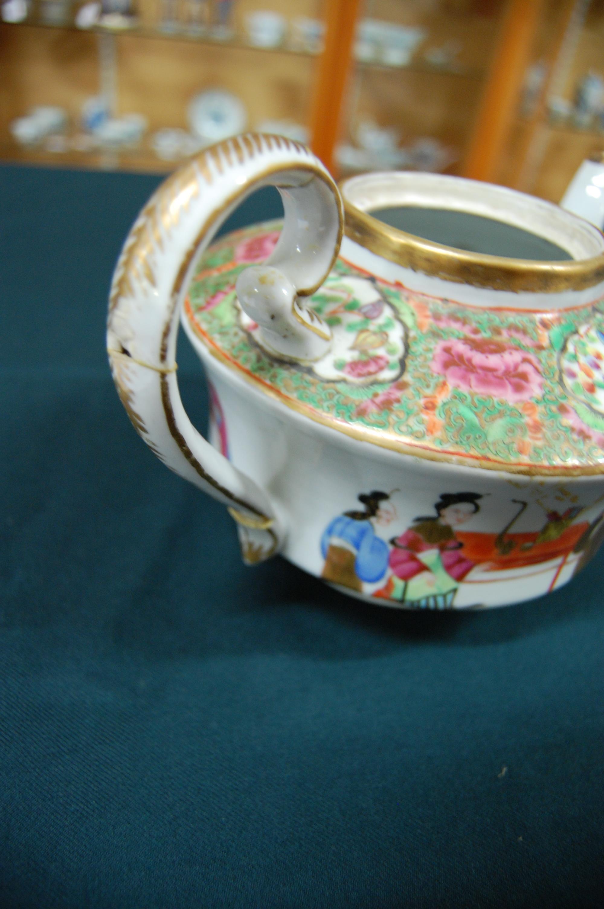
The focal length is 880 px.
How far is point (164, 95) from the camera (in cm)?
298.8
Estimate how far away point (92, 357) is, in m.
1.383
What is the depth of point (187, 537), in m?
1.185
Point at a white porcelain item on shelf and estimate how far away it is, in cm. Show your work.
Location: (216, 114)
Edge pixels: (188, 118), (244, 112)
Size in pixels = √((244 - 188)² + (118 - 112)²) = 56 px
Actual size ≈ 20.0 cm
Depth = focal length × actual size / size in pixels = 880 × 20.0 / 56 = 314.3 cm
